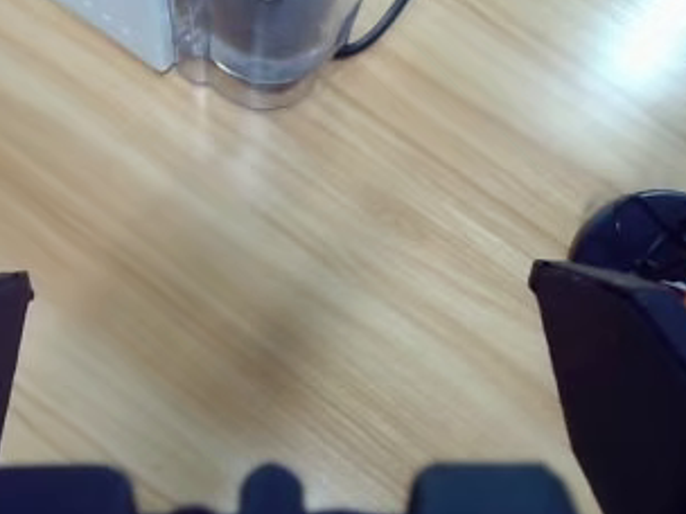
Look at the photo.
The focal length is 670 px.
Judging by eye, the point at x=174, y=188 is 34 cm from the camera.
From the point at x=515, y=23 to the point at x=608, y=418 it is 35 cm.
In camera coordinates, the point at x=515, y=23 has a depth of 40 cm.
Of the point at x=608, y=418 and the point at x=657, y=73, the one sitting further away is the point at x=657, y=73.
The camera sees the point at x=57, y=55 at a depth of 34 cm.
The point at x=197, y=12 lies at roughly 30 cm from the camera.
Relative to the camera, the point at x=355, y=34 sits at a depth of 38 cm.
